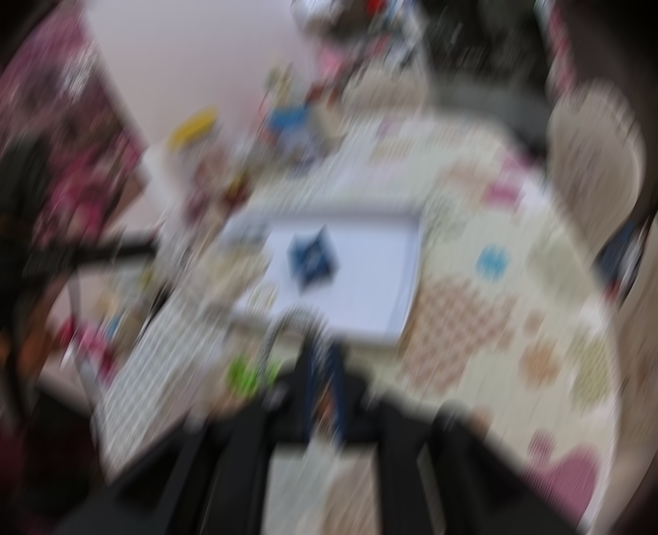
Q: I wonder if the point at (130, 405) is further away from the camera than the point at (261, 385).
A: Yes
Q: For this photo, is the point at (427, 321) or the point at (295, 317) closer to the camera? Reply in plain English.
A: Measured from the camera, the closer of the point at (427, 321) and the point at (295, 317) is the point at (295, 317).
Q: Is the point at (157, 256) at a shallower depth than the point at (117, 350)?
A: Yes
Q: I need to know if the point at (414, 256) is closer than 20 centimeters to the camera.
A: No
